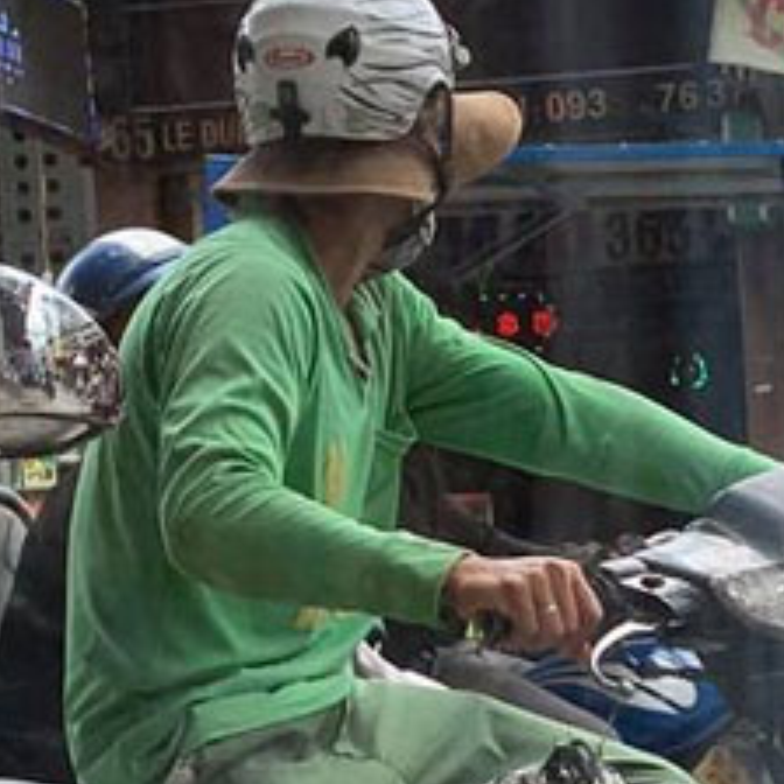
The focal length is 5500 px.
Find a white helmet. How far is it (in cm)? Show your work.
Position in the image: (341, 57)
Opposite edges: (232, 78), (453, 36)
Apparent size = √((453 − 232)² + (78 − 36)²) = 225 px
Actual size ≈ 18.7 cm
Depth = focal length × actual size / apparent size = 5500 × 18.7 / 225 = 457.1 cm
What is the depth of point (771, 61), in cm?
436.7
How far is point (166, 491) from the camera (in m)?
4.82
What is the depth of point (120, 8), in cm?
455.4
